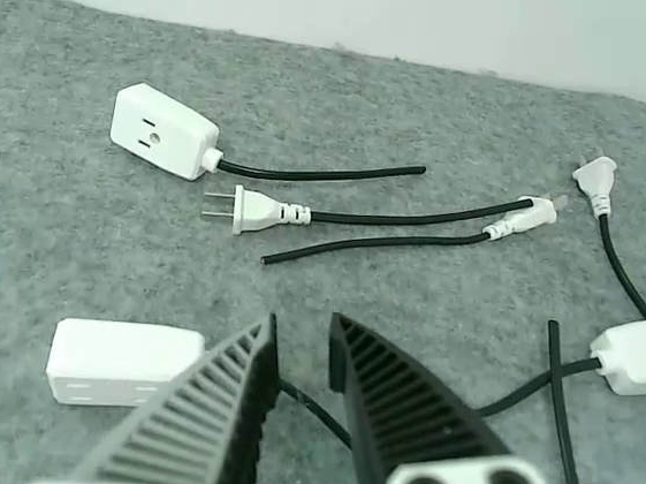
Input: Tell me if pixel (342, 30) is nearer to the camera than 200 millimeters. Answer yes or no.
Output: No
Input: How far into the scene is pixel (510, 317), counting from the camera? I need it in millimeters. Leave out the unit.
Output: 262
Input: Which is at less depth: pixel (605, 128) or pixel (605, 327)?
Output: pixel (605, 327)
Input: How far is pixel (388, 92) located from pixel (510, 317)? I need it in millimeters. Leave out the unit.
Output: 183
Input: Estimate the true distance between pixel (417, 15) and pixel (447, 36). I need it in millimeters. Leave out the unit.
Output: 29
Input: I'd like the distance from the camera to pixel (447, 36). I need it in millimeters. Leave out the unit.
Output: 385
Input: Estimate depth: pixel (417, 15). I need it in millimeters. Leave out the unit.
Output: 372
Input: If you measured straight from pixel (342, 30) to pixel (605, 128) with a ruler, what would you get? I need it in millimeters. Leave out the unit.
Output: 215
